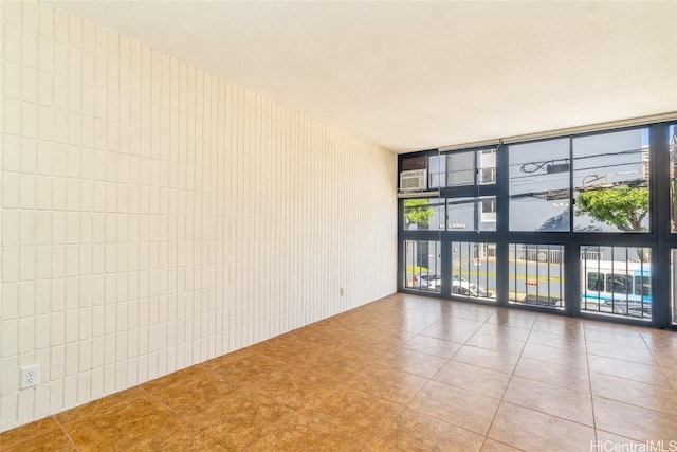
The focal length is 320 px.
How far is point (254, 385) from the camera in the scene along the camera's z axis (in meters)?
2.32

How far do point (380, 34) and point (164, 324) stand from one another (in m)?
2.64

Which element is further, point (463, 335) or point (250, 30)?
point (463, 335)

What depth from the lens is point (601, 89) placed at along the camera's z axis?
9.56 ft

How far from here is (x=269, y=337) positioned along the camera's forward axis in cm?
329

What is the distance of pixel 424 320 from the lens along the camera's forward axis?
393 centimetres

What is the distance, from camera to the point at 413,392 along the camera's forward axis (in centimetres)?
224

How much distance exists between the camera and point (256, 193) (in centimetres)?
316

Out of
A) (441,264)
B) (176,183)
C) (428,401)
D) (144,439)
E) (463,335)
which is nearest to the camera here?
(144,439)

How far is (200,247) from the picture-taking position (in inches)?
106

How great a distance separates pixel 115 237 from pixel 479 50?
2.90m

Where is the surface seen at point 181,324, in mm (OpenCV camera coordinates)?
(-1269, 795, 2566)

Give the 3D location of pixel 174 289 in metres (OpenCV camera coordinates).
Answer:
(-1.30, 0.50, 2.51)

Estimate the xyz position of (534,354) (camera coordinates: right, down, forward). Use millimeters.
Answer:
(1804, 1177, 2922)

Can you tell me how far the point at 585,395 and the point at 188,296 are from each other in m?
3.02

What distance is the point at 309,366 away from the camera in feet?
8.68

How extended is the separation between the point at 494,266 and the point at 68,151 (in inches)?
197

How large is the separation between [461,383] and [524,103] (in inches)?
109

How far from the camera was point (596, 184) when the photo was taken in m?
4.02

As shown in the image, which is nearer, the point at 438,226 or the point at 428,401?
the point at 428,401

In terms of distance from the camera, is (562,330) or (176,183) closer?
(176,183)

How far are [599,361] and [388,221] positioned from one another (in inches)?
126

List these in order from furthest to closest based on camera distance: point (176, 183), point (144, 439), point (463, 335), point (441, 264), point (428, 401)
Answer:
point (441, 264) > point (463, 335) > point (176, 183) > point (428, 401) > point (144, 439)
